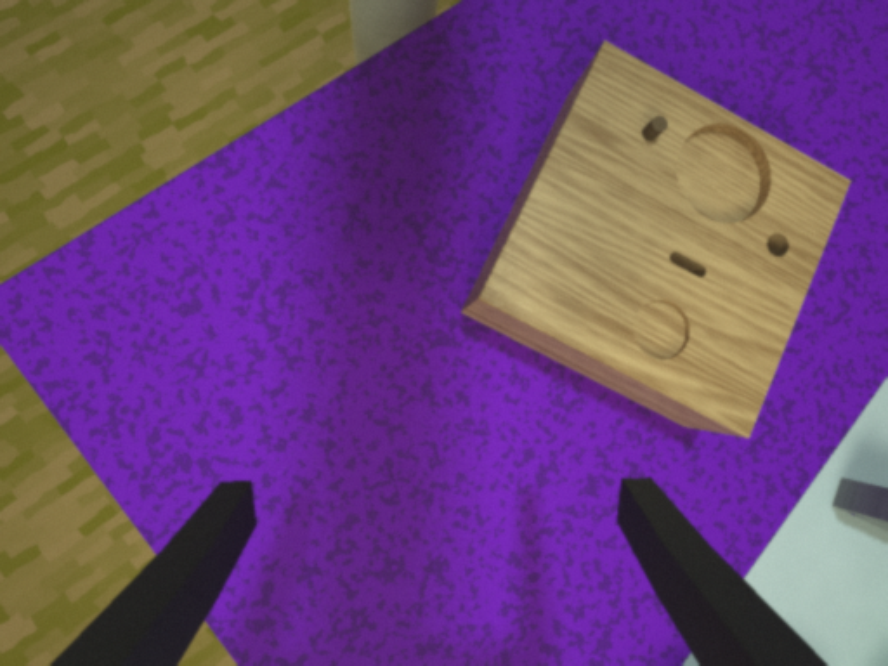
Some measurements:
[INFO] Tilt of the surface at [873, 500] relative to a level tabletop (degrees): 90
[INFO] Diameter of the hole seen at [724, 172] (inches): 1.8
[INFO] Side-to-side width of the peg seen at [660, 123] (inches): 0.3
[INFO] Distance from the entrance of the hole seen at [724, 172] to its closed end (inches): 0.3
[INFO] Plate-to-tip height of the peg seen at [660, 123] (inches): 0.3
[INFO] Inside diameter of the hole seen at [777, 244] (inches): 0.4
